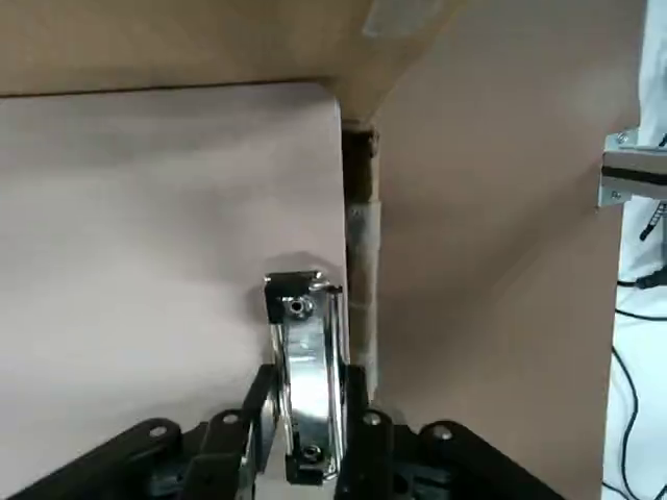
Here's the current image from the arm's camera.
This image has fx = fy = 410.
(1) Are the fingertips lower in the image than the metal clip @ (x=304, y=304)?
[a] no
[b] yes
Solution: [b] yes
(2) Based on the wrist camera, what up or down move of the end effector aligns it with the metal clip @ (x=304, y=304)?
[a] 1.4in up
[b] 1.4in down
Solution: [a] 1.4in up
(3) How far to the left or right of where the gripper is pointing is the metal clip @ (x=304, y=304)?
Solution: 0.1in left
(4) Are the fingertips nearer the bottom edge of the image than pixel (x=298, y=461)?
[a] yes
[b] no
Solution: [b] no
